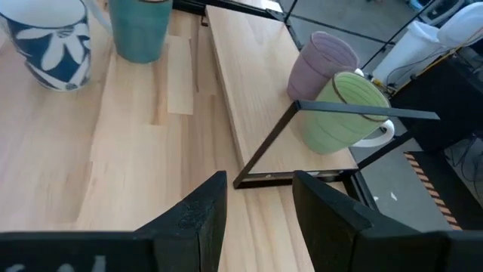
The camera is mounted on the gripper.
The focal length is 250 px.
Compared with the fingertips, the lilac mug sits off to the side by 0.105 meters to the right.
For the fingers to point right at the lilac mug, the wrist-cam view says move up.
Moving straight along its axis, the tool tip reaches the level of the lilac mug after 0.271 meters.
